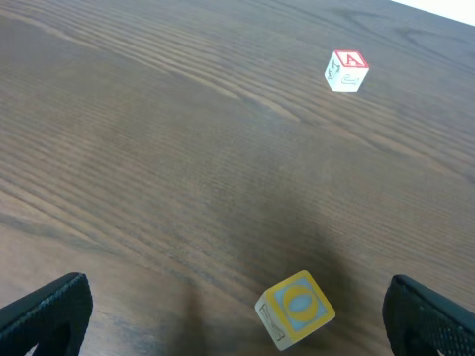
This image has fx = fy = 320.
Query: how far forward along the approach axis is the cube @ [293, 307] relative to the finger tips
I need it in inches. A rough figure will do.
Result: ~2 in.
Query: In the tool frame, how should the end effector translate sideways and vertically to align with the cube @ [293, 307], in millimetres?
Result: 32 mm right, 64 mm down.
